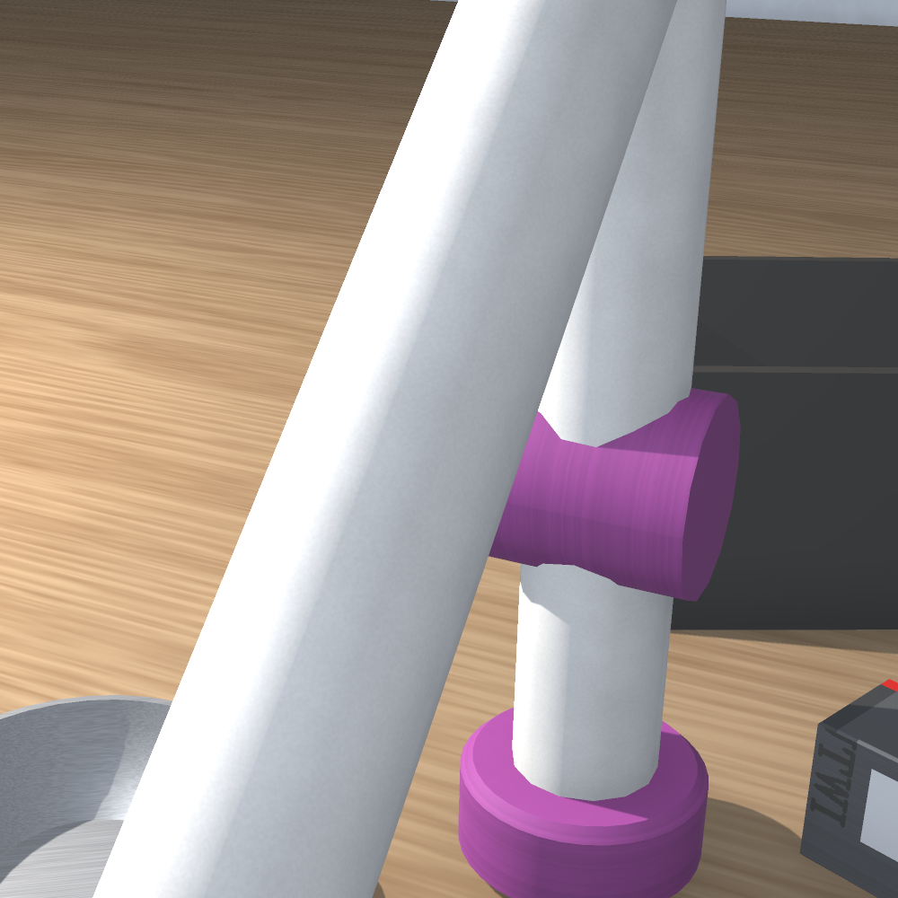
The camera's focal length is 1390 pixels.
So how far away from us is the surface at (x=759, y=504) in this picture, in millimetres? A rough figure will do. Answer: Somewhere near 595 mm.
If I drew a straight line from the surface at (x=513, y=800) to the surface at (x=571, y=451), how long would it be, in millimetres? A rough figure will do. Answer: About 118 mm apart.
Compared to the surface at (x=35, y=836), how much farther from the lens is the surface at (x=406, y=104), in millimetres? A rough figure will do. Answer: Just about 1670 mm.
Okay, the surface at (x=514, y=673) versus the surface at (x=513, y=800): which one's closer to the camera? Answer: The surface at (x=513, y=800) sits closer.
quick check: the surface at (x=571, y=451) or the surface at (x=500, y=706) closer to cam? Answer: The surface at (x=571, y=451) is nearer.
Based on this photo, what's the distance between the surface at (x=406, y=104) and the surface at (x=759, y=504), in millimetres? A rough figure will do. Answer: I'd say 1649 mm.
